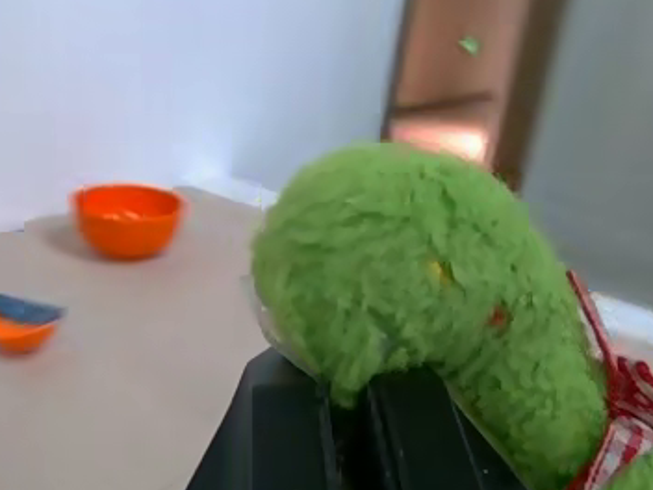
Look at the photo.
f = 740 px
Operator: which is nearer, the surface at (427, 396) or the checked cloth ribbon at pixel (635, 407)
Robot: The surface at (427, 396) and the checked cloth ribbon at pixel (635, 407) differ in depth, and the closer of them is the surface at (427, 396).
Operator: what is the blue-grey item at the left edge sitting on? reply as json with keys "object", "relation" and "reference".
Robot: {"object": "blue-grey item", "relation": "on", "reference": "small orange object"}
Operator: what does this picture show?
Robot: a dark gripper is up against a fuzzy green plush with a red and white ribbon, with orange items on a pale surface behind it.
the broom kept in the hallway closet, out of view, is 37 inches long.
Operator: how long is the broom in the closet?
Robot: 37 inches
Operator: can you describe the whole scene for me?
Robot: a fuzzy green plush fills much of the view, right at the tips of a black gripper, and a red and white checked ribbon is tied around it. an orange bowl and a smaller orange object with something blue-grey on it sit on a light beige surface to the left. behind them are a pale wall and a blurry brown area with a bright glow.
